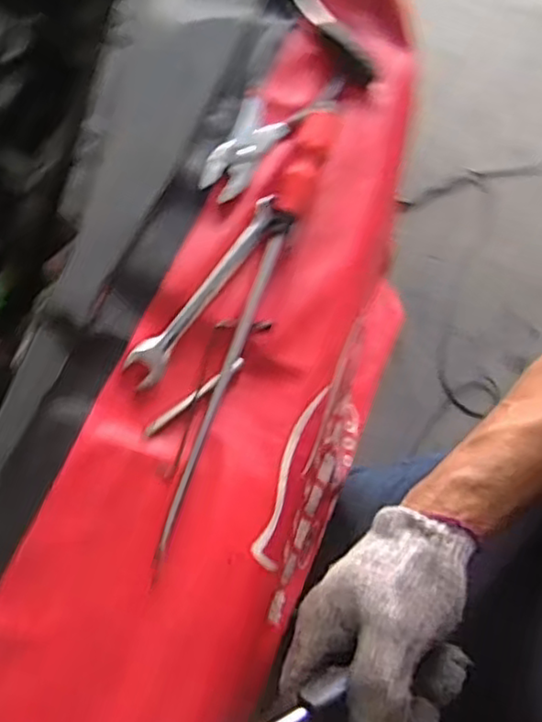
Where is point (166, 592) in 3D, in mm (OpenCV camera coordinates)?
(-83, 182, 542)

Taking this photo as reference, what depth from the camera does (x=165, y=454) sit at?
55.6cm

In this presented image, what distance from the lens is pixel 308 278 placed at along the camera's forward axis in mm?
614

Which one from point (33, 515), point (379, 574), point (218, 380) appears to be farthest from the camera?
point (218, 380)

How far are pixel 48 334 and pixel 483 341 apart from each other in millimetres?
1316

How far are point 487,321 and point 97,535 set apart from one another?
134.6cm

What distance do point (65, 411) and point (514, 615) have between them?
345 mm

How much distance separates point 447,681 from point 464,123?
1692mm

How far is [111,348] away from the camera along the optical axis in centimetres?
54.5

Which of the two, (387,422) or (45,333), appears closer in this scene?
(45,333)

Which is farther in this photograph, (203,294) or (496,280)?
(496,280)

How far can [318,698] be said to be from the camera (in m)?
0.35

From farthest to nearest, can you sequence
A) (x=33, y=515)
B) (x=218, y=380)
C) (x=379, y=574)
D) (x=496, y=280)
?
(x=496, y=280) > (x=218, y=380) > (x=33, y=515) > (x=379, y=574)

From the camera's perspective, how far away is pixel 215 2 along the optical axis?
640 millimetres

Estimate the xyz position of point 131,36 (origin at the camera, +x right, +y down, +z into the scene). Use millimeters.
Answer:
(-123, -286, 584)

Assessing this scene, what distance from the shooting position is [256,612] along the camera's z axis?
55.5 centimetres

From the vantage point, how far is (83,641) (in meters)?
0.52

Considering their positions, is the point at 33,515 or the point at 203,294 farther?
the point at 203,294

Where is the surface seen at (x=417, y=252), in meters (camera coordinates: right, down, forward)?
(0.352, -0.262, 1.641)

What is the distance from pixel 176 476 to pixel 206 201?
0.24 metres

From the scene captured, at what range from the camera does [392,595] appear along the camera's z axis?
1.150ft

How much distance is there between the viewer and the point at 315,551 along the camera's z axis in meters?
0.69
